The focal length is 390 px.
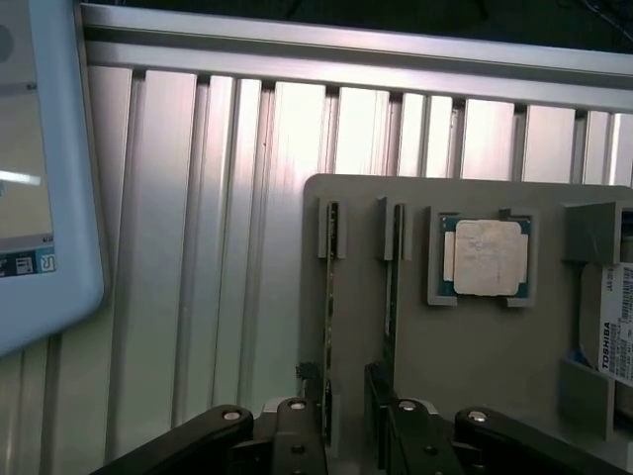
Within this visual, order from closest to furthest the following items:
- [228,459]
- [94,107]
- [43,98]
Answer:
[228,459], [43,98], [94,107]

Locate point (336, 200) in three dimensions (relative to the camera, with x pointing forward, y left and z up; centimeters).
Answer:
(21.0, -1.1, 2.3)

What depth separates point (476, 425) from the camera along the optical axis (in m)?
0.094

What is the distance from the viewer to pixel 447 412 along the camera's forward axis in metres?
0.235

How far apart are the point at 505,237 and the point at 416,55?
0.407 ft

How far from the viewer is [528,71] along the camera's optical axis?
0.245 m

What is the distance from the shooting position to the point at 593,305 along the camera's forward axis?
21.9 centimetres

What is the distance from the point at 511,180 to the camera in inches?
9.62

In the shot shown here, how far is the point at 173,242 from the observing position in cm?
23.7

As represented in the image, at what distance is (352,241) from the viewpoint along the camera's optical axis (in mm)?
234

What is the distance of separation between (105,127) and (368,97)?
0.163m

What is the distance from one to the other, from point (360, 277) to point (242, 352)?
86mm

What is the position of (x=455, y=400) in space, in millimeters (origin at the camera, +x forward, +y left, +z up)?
(235, -85, -96)

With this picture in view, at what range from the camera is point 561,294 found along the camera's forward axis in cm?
23.6

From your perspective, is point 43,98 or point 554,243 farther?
point 554,243

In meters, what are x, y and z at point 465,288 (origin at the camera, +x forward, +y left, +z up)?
(0.222, -0.086, -0.026)

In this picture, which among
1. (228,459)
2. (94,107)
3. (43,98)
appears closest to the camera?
(228,459)

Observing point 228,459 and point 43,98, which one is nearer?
point 228,459

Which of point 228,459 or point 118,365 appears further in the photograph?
point 118,365

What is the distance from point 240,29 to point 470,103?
0.150m

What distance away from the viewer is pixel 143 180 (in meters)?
0.237

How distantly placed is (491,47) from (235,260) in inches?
8.20

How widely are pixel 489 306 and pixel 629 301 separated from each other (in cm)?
6.8
